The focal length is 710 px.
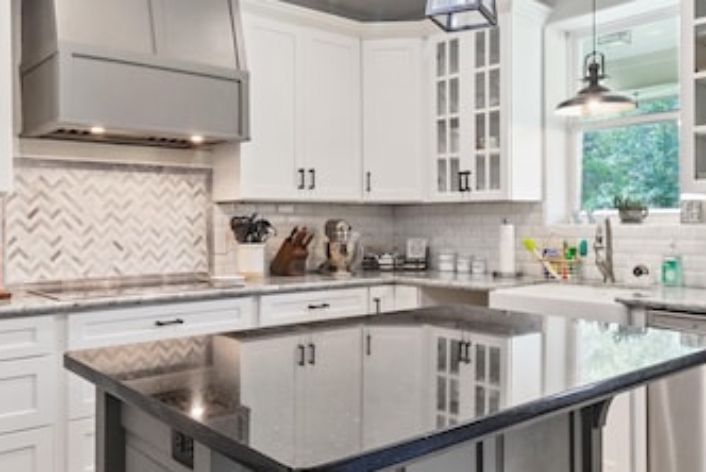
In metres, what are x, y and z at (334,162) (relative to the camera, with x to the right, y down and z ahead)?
(-0.12, -0.45, 4.44)

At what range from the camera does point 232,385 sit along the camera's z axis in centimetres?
125

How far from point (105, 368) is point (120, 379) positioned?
0.11 m

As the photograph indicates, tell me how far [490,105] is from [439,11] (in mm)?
2415

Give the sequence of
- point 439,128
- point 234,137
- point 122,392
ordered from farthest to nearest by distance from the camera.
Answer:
1. point 439,128
2. point 234,137
3. point 122,392

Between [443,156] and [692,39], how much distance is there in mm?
1553

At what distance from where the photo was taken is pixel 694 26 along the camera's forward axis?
11.1ft

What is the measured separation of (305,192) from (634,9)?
208 centimetres

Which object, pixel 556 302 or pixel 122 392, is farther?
pixel 556 302

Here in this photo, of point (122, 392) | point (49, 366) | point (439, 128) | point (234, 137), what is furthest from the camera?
point (439, 128)

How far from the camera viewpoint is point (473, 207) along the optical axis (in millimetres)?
4689

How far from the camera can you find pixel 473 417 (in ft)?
3.48

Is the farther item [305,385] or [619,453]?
[619,453]

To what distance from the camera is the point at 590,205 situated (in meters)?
4.33

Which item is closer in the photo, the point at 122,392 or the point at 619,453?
the point at 122,392

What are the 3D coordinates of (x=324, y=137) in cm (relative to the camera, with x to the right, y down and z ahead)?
(-18, -60, 438)

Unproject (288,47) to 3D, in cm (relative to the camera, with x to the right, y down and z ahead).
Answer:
(-39, -110, 421)

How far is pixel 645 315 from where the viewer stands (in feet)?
10.1

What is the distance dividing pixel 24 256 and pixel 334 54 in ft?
7.15

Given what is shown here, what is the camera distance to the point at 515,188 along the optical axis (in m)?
4.17

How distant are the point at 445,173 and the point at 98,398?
3260mm

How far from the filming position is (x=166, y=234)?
399cm

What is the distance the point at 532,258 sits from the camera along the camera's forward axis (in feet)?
14.2
